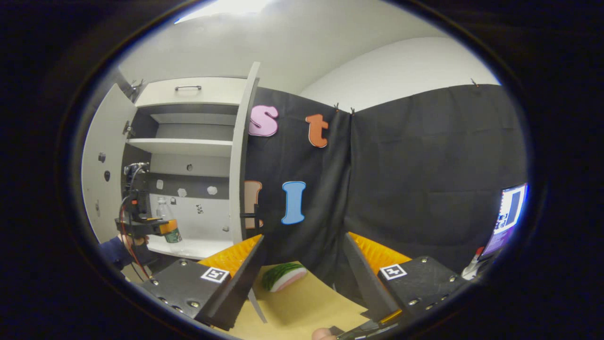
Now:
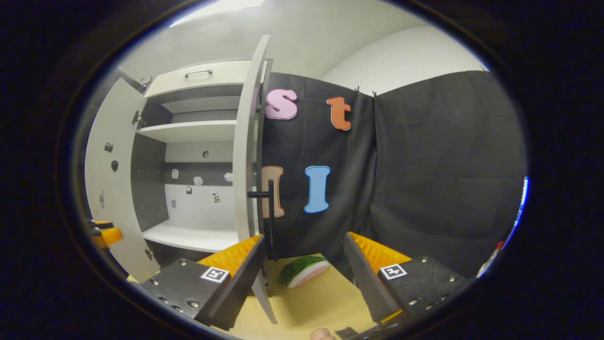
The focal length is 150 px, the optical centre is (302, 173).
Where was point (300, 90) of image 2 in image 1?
[282, 107]
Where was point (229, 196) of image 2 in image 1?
[211, 208]
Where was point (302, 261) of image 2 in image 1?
[281, 268]
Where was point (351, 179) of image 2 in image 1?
[325, 193]
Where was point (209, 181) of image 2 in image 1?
[192, 193]
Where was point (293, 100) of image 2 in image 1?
[274, 117]
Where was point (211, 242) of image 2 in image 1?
[196, 250]
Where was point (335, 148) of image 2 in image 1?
[311, 165]
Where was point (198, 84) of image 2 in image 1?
[187, 100]
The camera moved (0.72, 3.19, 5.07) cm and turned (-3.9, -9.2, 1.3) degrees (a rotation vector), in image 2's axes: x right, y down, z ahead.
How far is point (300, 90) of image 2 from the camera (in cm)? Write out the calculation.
Same point in image 1: (282, 107)
Lens distortion: too large to triangulate
Depth ≈ 69.2 cm
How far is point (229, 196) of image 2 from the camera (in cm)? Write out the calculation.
Same point in image 1: (211, 208)
Lens distortion: too large to triangulate
Depth ≈ 55.6 cm
